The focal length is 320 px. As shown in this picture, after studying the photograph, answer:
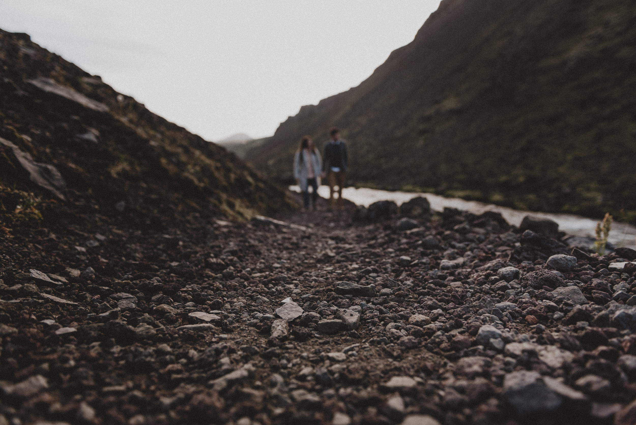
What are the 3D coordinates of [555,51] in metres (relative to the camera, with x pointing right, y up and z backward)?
(32.27, 21.84, -43.03)

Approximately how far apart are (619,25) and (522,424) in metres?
53.2

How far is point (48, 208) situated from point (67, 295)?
2.61 metres

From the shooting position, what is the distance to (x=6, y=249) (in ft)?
14.0

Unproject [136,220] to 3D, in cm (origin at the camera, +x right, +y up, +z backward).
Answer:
(-401, -19, -699)

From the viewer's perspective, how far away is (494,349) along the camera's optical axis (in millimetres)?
2980

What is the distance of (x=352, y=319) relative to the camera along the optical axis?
380 cm

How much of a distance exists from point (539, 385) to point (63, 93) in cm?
1204

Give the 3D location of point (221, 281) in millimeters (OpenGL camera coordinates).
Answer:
(-1603, -1147, -5281)

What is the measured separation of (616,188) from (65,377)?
20.9 m

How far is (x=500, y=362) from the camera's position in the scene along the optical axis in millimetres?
2707

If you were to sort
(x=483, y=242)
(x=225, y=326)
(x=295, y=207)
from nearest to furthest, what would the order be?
1. (x=225, y=326)
2. (x=483, y=242)
3. (x=295, y=207)

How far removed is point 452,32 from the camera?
258ft

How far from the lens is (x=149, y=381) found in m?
2.61

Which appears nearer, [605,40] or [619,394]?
[619,394]

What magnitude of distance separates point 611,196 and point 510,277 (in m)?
14.3

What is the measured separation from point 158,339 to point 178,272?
85.6 inches

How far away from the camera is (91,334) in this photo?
308 centimetres

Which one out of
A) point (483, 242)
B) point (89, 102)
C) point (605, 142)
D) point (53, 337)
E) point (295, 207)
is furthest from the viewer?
point (605, 142)

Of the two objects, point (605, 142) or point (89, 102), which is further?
point (605, 142)

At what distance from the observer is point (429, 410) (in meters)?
2.24

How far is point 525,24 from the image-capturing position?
177 feet

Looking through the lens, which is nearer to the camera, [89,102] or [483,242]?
[483,242]
